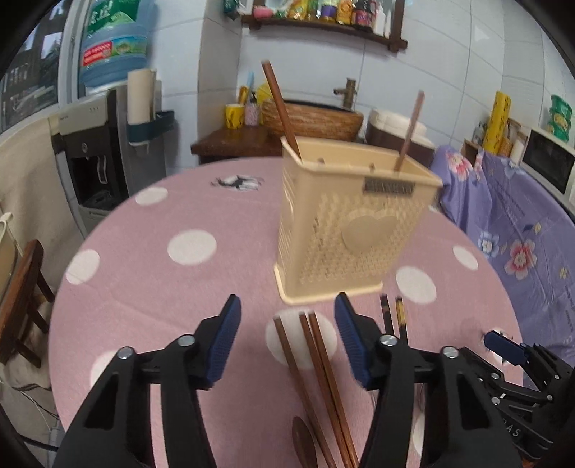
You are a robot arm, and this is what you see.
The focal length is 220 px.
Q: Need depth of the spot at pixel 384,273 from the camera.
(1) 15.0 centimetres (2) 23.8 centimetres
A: 2
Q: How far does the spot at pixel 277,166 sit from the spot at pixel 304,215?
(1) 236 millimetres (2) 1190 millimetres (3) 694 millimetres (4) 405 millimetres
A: 4
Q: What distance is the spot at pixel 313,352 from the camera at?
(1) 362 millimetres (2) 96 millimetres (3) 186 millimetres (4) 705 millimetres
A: 3
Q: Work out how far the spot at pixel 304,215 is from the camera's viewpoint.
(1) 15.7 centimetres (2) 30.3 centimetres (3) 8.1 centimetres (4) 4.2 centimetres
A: 1
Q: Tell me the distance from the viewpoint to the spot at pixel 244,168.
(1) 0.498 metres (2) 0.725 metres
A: 1
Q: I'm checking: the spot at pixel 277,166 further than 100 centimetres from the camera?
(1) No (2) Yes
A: 1
